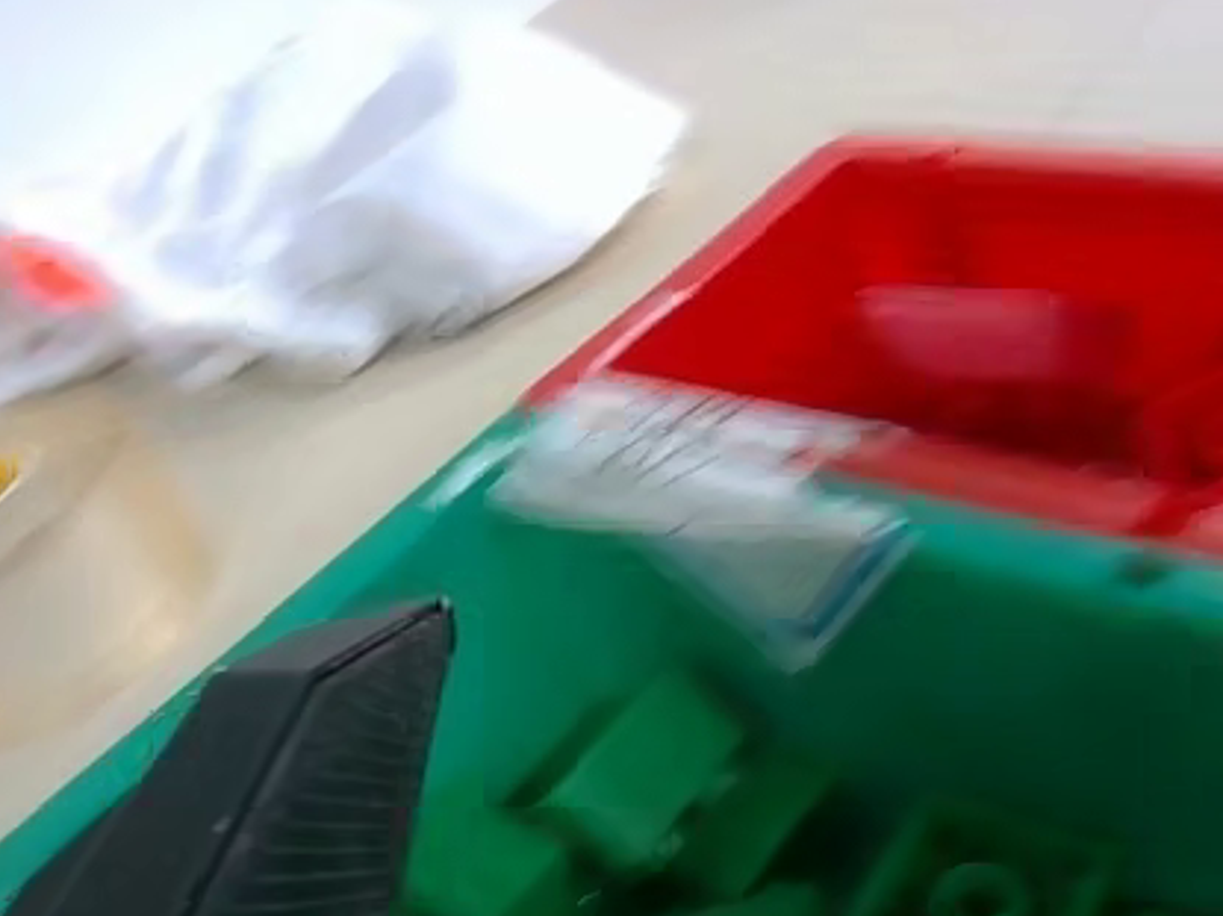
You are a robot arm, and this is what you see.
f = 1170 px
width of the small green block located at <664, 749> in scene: 2 centimetres
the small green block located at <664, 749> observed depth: 21 centimetres
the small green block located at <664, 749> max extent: 4 centimetres
